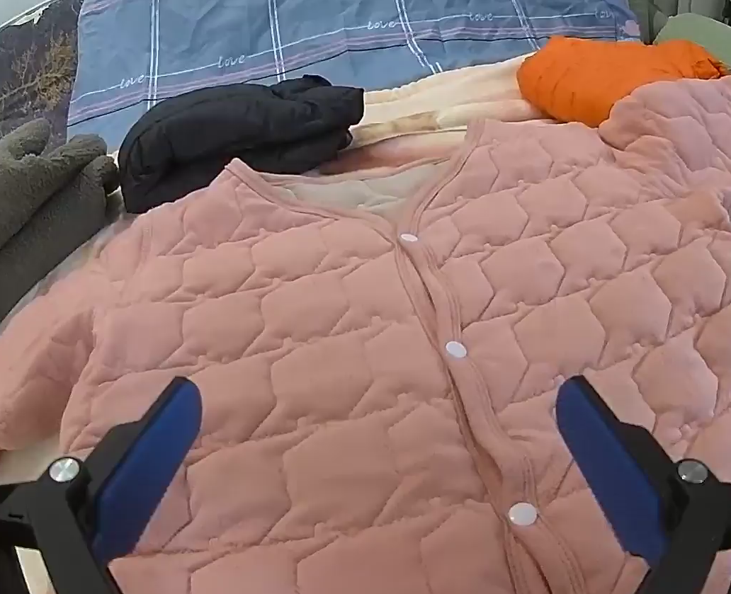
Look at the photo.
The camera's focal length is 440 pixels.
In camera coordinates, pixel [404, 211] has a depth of 0.329 meters.
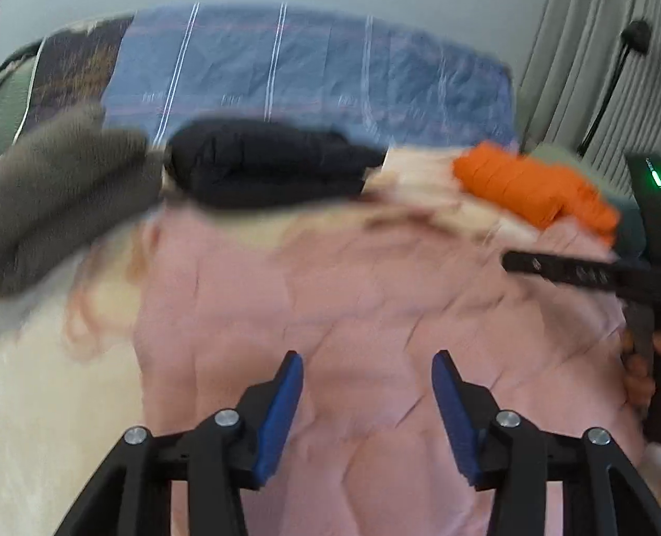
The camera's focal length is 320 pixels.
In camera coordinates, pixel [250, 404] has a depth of 0.087 meters.
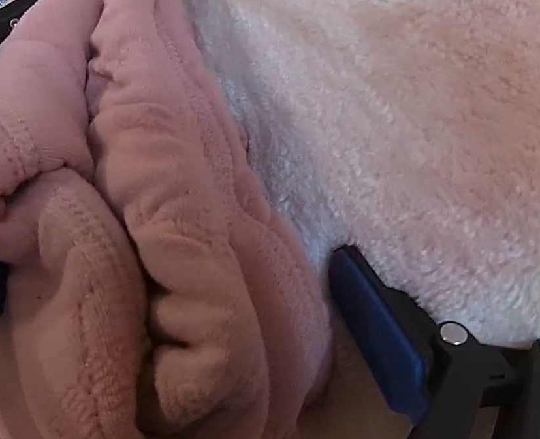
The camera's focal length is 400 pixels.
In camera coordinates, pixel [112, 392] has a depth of 0.077 meters.
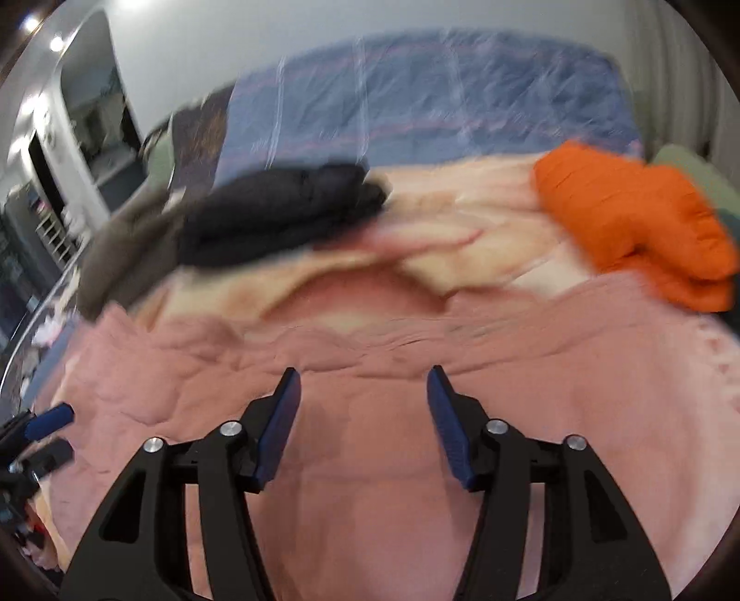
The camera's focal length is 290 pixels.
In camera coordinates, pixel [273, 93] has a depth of 0.806 meters.
